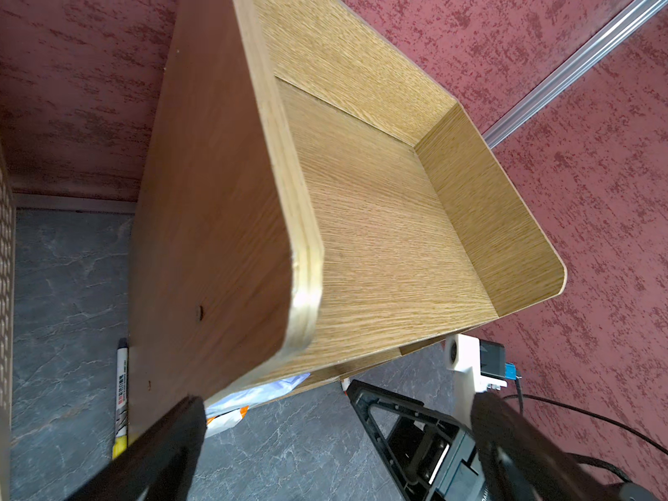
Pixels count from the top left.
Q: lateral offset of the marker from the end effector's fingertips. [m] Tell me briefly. Close to 0.254 metres to the left.
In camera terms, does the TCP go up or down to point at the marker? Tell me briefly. Down, in its own frame.
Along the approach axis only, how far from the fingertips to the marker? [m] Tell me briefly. Around 0.149 metres forward.
